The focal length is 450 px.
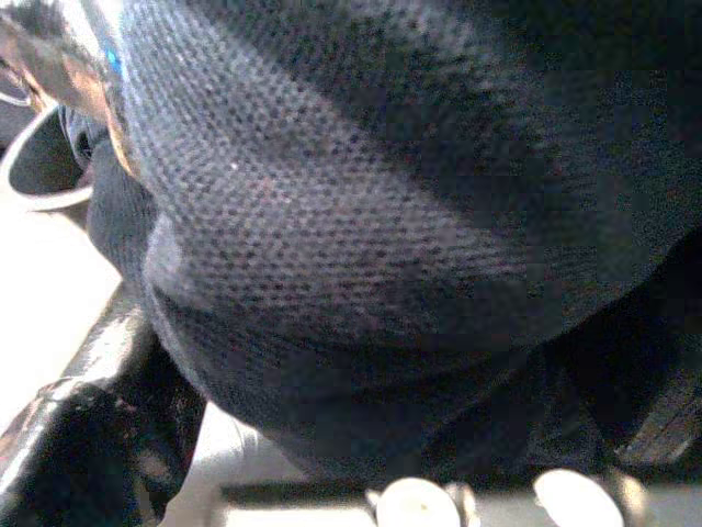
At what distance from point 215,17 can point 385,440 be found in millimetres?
57

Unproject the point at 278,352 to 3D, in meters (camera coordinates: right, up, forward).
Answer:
(-0.009, -0.012, 0.054)

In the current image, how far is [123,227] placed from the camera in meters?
0.063

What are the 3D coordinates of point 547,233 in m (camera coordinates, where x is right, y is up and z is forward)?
(0.023, 0.003, 0.051)

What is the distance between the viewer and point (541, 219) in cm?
5.1

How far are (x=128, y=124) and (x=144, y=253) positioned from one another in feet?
0.055

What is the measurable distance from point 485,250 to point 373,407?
27 mm

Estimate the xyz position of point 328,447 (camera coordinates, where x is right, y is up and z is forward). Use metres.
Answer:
(-0.003, -0.027, 0.062)

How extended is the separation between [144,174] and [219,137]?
1.0 centimetres

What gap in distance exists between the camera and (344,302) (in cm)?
5.1

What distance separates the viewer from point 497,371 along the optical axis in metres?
0.061

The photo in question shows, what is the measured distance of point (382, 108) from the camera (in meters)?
0.048

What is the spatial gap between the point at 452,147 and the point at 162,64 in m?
0.034

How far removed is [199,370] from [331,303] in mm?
21

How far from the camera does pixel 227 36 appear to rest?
1.92 inches

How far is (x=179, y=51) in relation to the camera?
5.0cm

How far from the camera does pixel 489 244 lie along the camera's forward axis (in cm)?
5.1

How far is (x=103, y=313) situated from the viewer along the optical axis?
63 millimetres
